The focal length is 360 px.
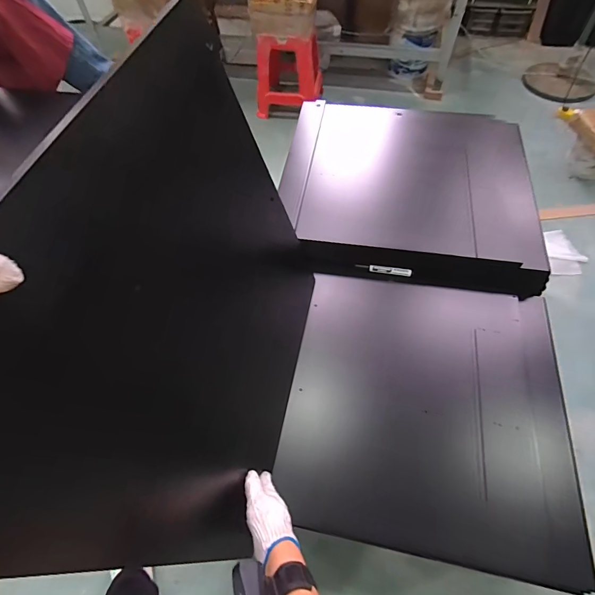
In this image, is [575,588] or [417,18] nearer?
[575,588]

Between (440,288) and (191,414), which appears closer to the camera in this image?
(191,414)

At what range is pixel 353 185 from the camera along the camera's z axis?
3.359 ft

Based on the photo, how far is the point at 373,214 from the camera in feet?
3.168

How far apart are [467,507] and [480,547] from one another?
0.066 meters

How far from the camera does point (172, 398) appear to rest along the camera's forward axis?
0.630 meters

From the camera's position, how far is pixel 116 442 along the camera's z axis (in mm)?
559

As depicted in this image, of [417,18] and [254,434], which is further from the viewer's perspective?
[417,18]

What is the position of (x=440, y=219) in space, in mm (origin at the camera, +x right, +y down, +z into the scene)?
(381, -209, 957)

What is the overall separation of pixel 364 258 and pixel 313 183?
27.4 cm

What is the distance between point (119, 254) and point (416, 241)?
666 mm

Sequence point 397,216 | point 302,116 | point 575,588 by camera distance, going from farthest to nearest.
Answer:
point 302,116, point 397,216, point 575,588

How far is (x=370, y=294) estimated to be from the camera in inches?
37.14

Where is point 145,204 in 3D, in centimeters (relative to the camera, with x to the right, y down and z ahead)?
(-24.5, -15.1, 57.9)

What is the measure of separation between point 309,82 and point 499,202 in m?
1.684

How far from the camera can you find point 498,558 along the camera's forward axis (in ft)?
2.132

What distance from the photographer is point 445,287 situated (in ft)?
2.883

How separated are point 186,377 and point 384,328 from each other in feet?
1.685

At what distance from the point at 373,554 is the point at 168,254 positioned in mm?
1164

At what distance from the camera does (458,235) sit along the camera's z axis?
2.937 ft

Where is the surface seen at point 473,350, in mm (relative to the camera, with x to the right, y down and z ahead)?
(388, 118, 793)

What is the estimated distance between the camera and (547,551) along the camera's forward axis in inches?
25.03

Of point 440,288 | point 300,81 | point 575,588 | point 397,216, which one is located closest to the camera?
point 575,588
